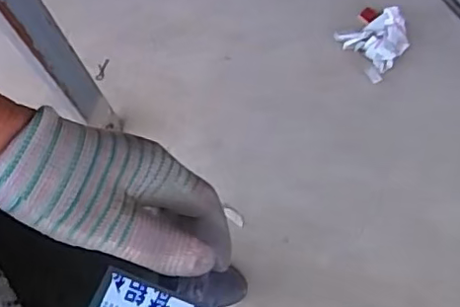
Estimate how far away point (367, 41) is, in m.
1.37
